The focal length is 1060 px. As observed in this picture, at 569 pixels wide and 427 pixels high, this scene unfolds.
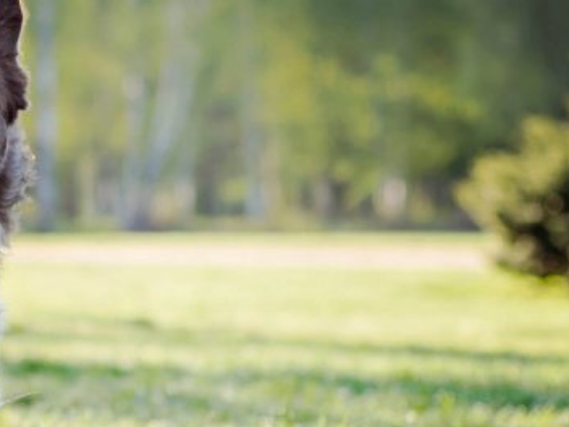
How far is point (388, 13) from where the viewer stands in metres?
39.6

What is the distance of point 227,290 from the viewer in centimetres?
1664

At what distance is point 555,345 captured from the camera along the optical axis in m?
10.7

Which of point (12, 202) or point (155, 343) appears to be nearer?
point (12, 202)

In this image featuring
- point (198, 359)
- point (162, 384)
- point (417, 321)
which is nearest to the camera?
point (162, 384)

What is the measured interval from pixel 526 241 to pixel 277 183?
96.1ft

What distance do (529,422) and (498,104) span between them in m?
34.4

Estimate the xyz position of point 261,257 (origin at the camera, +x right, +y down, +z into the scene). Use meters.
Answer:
(-0.53, 0.99, 23.76)

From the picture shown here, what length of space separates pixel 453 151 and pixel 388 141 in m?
3.29

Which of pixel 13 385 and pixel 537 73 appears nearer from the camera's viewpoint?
pixel 13 385

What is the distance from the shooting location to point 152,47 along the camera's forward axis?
38.4 meters

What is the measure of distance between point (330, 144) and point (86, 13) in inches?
489

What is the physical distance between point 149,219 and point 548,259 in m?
23.7

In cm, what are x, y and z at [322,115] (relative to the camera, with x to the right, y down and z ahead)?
(149, -393, 4363)

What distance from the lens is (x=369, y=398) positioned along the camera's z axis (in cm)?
705

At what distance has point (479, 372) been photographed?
837 centimetres

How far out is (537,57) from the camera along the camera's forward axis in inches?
1567

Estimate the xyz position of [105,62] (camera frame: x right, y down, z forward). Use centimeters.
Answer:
(-647, -547, 3842)

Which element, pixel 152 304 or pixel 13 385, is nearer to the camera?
pixel 13 385

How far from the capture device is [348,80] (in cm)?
4292

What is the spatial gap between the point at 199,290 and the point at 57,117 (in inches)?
1001

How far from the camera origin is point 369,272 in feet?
66.2

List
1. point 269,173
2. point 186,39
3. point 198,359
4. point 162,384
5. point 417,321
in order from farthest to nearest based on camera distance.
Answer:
point 269,173, point 186,39, point 417,321, point 198,359, point 162,384
